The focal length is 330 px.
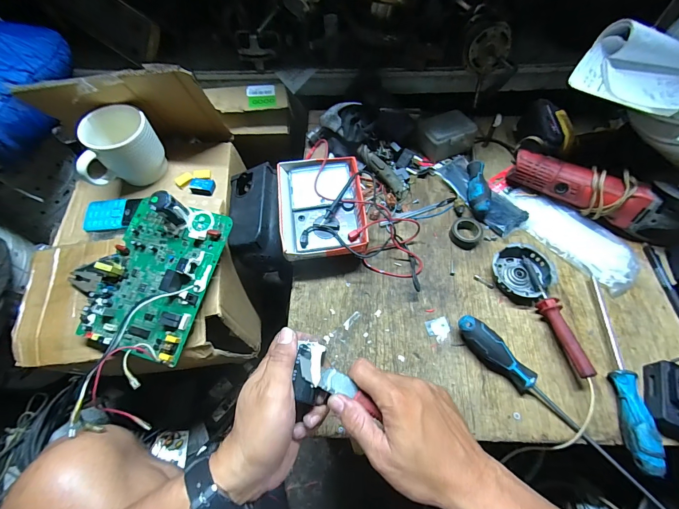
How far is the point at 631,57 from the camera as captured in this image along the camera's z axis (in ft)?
1.543

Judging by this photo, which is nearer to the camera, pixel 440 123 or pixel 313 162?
pixel 313 162

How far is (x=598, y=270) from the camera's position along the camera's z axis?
1.651 ft

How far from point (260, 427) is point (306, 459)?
509mm

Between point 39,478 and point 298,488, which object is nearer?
point 39,478

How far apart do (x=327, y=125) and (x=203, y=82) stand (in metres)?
0.282

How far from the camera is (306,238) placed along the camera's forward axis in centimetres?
49.1

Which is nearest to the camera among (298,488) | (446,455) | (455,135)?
(446,455)

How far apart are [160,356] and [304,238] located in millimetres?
238

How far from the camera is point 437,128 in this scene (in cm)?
62.4

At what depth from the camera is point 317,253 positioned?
0.492m

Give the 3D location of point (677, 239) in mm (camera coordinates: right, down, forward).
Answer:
(517, -23, 502)

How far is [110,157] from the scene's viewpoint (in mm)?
496

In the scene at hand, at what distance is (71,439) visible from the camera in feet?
1.105

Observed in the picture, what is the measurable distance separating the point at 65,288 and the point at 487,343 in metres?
0.595

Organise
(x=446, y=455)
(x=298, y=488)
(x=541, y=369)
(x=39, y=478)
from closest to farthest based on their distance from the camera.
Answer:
(x=446, y=455) → (x=39, y=478) → (x=541, y=369) → (x=298, y=488)

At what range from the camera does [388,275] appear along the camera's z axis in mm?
528

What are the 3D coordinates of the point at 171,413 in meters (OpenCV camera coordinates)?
(-0.345, 0.328, 0.677)

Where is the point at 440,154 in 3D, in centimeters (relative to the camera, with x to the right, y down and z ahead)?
(19.0, -18.9, 62.0)

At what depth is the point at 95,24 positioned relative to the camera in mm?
612

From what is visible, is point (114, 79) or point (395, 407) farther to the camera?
point (114, 79)

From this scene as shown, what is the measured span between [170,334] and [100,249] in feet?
0.652

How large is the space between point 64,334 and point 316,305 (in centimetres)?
34.9
